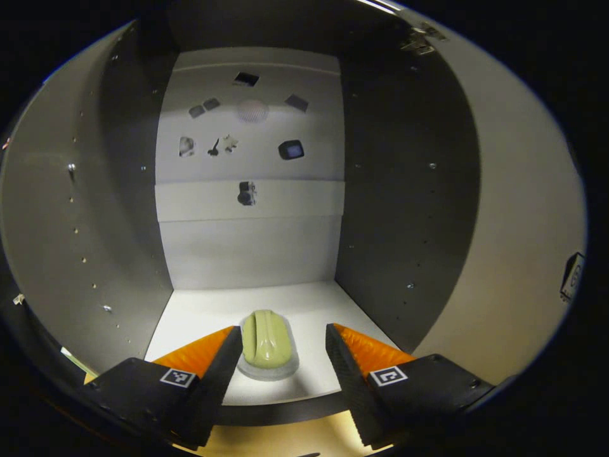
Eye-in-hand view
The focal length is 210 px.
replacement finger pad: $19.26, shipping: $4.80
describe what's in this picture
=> A wrist view of two orange-padded gripper fingers open around a pale green rounded object on a white surface, between dark side panels with a white back wall that has small dark and grey shapes on it.
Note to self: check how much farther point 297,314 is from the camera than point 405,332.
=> Approximately 10.5 centimeters.
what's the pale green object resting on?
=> the white bottom surface
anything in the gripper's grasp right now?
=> no, nothing held
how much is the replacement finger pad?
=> $19.26
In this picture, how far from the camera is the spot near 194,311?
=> The camera is 29.1 centimeters from the spot near 194,311.
